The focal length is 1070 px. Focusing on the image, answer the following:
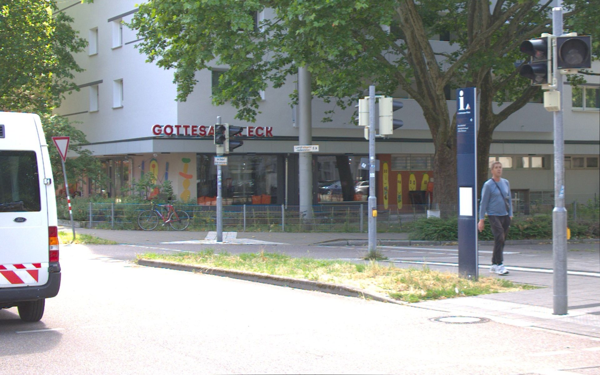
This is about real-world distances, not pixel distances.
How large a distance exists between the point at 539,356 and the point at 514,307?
3480 millimetres

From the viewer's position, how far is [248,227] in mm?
34419

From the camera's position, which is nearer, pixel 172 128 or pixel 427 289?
pixel 427 289

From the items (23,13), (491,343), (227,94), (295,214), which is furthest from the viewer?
(23,13)

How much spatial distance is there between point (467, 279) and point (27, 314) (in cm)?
696

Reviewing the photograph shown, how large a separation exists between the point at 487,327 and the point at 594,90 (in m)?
46.4

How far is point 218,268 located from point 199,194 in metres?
25.5

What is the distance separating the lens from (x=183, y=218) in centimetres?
3473

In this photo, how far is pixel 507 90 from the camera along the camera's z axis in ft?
159

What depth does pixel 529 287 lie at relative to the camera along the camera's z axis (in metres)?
15.3

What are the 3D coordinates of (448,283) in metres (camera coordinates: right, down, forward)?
(2.16, 1.41, 15.31)

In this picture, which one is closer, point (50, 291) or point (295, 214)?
point (50, 291)

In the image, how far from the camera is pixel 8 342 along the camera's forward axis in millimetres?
10831

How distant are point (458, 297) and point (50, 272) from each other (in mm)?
5722

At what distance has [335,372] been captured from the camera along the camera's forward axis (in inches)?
361

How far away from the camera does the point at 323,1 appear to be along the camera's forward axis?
2680 centimetres

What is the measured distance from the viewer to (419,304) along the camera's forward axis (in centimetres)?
1378

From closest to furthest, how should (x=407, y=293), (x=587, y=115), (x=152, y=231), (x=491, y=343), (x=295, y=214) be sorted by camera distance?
(x=491, y=343) < (x=407, y=293) < (x=152, y=231) < (x=295, y=214) < (x=587, y=115)

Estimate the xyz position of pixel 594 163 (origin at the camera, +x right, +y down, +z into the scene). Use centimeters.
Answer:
(1537, -103, 5555)

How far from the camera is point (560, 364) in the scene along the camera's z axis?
31.3ft

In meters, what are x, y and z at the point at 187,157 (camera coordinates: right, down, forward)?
(-4.54, -1.07, 43.82)

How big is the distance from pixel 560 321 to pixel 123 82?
131 feet

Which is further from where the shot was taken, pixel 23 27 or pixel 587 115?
pixel 587 115
